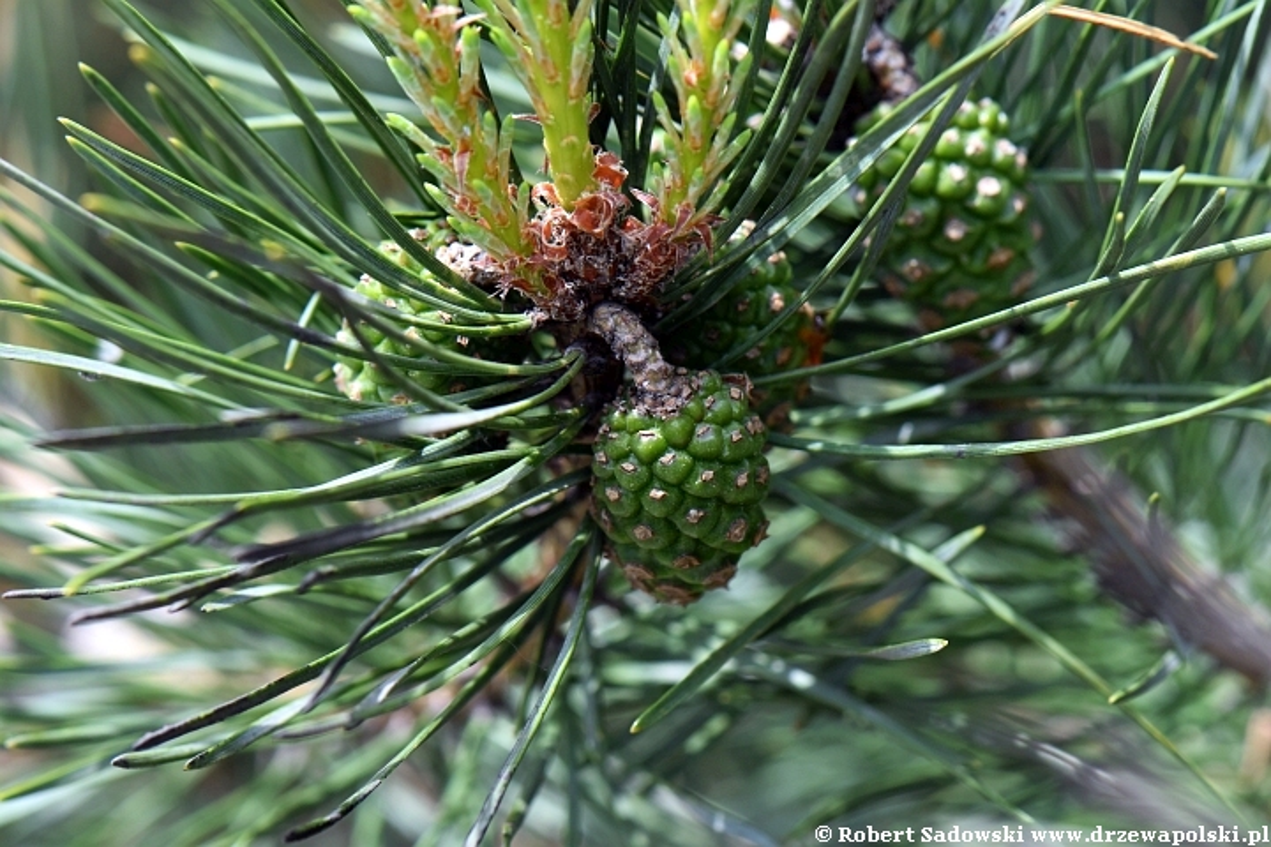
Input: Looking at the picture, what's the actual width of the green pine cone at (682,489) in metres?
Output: 0.023
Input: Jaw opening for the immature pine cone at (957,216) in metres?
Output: 0.025
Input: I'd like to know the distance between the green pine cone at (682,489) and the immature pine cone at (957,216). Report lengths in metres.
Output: 0.067
